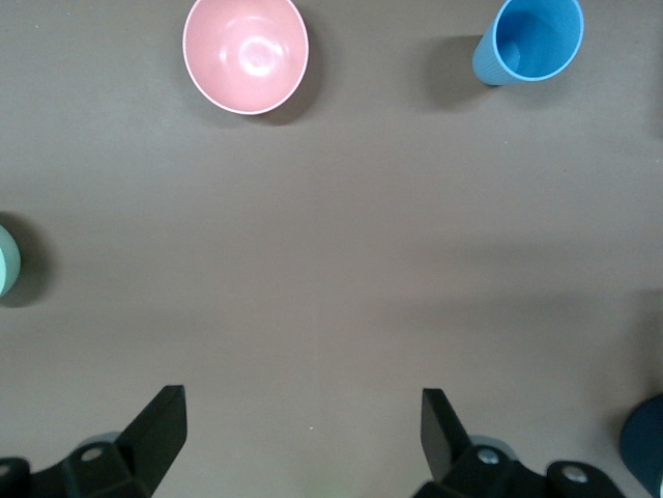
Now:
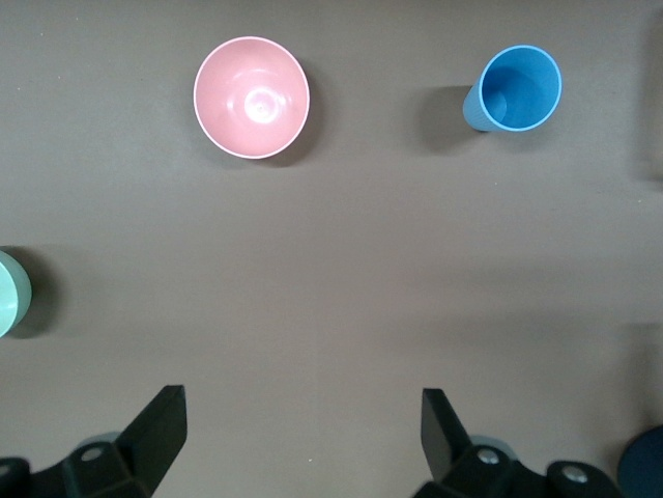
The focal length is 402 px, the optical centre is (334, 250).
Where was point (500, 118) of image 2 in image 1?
[514, 68]
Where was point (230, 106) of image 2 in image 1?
[223, 57]
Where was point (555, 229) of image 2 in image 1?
[567, 191]
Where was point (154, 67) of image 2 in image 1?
[140, 16]
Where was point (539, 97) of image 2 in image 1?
[557, 44]
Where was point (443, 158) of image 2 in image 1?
[451, 115]
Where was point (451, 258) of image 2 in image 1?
[457, 222]
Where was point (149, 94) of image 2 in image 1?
[136, 46]
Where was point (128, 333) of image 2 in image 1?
[123, 301]
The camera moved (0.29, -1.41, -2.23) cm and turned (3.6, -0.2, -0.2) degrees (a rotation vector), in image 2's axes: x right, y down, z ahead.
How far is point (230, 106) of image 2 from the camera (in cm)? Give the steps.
In image 1: (223, 57)
Lens distortion: small
With the camera's turn undone = (223, 57) rotated by (-3.6, 0.2, 0.2) degrees = (228, 87)
Shift in y = 87 − 106 = -19 px
Pixels from centre = 87 − 250 = -163 px
Depth = (focal length × move down − pixels from centre × move ahead) ÷ shift = (402 × (-1.41) − (-163) × (-2.23)) ÷ (-19) = (-566.82 − 363.49) ÷ (-19) = -930.31 ÷ (-19) = 49.0 cm
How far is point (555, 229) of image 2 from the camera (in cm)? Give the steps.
In image 1: (567, 191)
Lens distortion: small
With the camera's turn undone = (567, 191) rotated by (-3.6, 0.2, 0.2) degrees = (567, 217)
Shift in x = 567 − 555 = 12 px
Pixels from centre = 567 − 334 = 233 px
Depth = (focal length × move right − pixels from centre × move ahead) ÷ shift = (402 × 0.29 − 233 × (-2.23)) ÷ 12 = (116.58 − (-519.59)) ÷ 12 = 636.17 ÷ 12 = 53.0 cm
